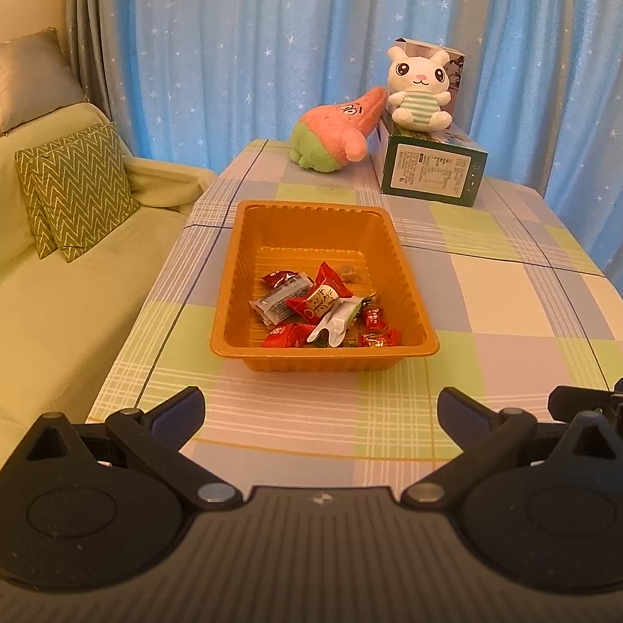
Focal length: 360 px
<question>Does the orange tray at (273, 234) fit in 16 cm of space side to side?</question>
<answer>No.</answer>
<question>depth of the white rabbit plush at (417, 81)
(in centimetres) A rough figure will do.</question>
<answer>Approx. 57 cm.</answer>
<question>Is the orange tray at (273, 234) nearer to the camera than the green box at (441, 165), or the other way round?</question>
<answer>The orange tray.</answer>
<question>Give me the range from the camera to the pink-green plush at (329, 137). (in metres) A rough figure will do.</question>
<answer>Approx. 0.67 m.</answer>
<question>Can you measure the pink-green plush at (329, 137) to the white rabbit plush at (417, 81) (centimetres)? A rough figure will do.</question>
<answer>Approx. 21 cm.</answer>
